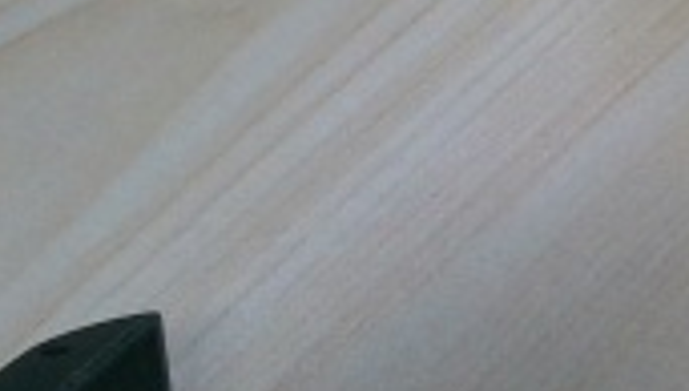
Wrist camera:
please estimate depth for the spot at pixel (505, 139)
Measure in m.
It's about 0.119 m away.
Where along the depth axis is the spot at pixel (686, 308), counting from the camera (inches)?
That's 4.0 in.
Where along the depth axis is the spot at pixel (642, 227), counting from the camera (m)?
Roughly 0.108 m.
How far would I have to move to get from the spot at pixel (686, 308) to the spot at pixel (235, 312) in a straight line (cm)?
Around 5.5 cm, point to point.
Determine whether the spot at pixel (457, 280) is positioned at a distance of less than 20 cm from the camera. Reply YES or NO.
YES.
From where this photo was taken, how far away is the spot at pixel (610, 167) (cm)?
Estimated at 11.4 cm.
